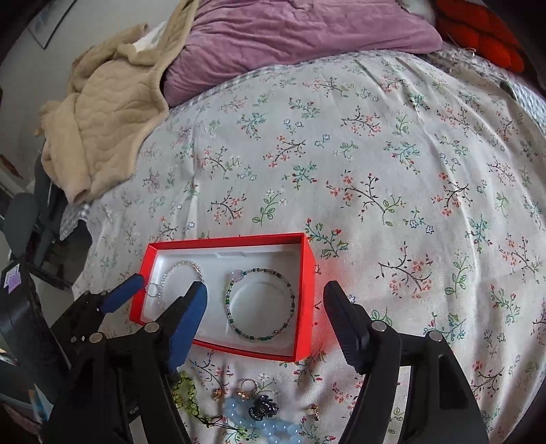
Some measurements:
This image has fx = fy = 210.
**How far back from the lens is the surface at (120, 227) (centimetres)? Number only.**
38

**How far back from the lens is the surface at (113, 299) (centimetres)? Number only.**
15

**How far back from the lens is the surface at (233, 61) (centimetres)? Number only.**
39

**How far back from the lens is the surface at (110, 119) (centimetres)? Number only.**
45

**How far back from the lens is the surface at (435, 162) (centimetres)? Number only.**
17

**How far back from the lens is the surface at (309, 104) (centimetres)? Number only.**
26

